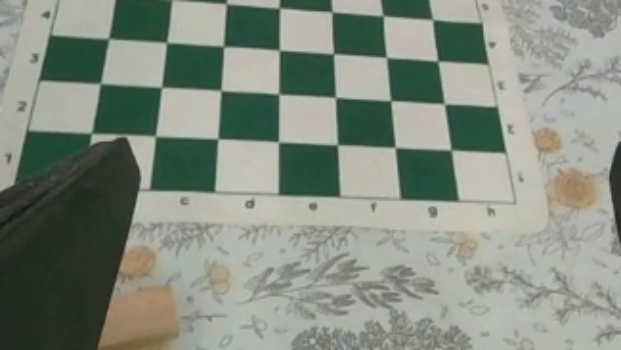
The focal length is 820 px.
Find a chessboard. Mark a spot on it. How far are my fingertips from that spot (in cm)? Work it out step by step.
Where the fingertips would meet: at (366, 160), depth ≈ 14.9 cm
Chessboard: at (264, 29), depth ≈ 56.3 cm
Ahead = object depth - fingertip depth = 56.3 - 14.9 = 41.4 cm
Right of the fingertips ≈ -7.6 cm
Down from the fingertips ≈ -3.7 cm
Straight-line distance = sqrt(ahead^2 + right^2 + down^2) = sqrt(41.4^2 + (-7.6)^2 + (-3.7)^2) = 42.3 cm
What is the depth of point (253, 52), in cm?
54.8
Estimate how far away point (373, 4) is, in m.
0.598
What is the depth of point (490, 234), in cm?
49.6
